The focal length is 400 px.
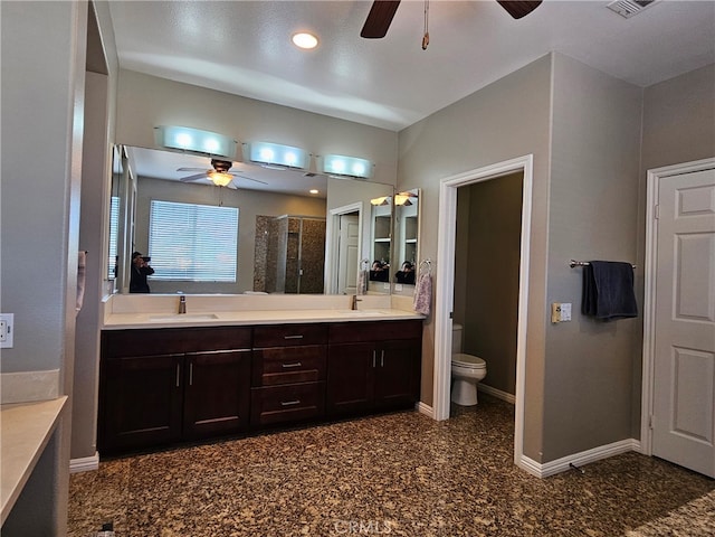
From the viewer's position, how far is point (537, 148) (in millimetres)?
2602

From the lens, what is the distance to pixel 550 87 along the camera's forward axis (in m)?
2.54

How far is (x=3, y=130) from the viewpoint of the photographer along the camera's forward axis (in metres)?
1.28

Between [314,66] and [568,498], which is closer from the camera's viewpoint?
[568,498]

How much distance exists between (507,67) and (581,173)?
882 millimetres

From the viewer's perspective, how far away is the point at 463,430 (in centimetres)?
322

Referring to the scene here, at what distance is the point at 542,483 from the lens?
2.43 m

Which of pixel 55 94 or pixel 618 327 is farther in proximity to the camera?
pixel 618 327

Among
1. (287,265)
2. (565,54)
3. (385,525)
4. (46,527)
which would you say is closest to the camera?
(46,527)

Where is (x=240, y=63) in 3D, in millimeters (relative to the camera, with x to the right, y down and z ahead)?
(-816, -1433, 2814)

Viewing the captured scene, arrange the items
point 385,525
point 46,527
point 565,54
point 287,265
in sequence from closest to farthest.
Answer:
1. point 46,527
2. point 385,525
3. point 565,54
4. point 287,265

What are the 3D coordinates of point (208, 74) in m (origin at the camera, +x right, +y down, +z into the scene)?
(-1.11, -1.44, 2.98)

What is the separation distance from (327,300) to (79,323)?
6.45 feet

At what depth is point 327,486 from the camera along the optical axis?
231 cm

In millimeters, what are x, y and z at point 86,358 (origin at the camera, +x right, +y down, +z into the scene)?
(-1615, 536, 2400)

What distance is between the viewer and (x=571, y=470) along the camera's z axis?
2.61 m

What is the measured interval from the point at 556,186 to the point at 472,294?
2143 mm

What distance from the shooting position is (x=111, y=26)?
94.1 inches

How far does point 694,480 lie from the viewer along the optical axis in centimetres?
253

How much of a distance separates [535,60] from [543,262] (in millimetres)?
1327

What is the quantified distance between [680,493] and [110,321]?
3.64m

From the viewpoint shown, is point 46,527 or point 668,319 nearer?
point 46,527

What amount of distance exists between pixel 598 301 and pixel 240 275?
2.68m
